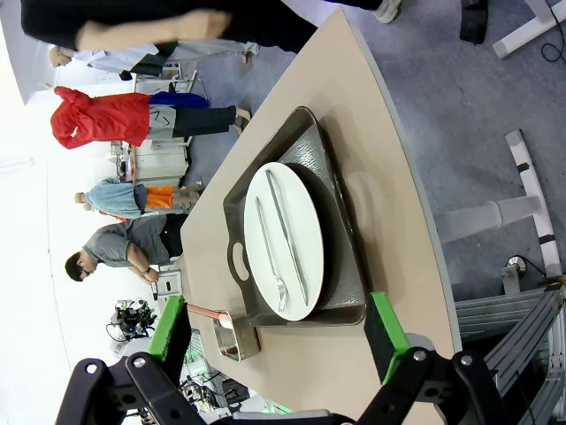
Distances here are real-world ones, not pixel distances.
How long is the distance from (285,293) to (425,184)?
92.5 centimetres

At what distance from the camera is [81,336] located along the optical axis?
3332mm

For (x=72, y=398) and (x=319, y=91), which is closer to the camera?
(x=72, y=398)

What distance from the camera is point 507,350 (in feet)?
1.649

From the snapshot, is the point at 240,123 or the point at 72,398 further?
the point at 240,123

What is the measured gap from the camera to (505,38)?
2.511ft

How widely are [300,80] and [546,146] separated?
87.2cm

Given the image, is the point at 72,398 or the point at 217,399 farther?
the point at 217,399

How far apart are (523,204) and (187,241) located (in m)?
1.210

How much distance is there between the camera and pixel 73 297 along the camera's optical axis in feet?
11.154

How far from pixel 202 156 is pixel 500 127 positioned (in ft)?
11.180

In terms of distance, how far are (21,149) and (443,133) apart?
189.27 inches

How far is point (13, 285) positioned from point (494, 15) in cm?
497.0

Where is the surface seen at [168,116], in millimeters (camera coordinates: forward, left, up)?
(2100, 820, 727)

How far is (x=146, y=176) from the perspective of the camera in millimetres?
4092

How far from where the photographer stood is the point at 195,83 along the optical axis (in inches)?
148.75

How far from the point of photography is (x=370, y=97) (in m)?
0.340

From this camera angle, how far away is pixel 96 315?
3.507 meters

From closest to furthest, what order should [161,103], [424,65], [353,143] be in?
[353,143]
[424,65]
[161,103]

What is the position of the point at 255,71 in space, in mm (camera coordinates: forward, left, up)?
(2320, 225, 1152)

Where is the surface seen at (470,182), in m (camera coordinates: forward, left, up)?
(1.034, -0.687, 0.132)

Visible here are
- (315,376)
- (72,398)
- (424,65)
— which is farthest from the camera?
(424,65)

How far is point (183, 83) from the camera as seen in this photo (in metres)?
3.735
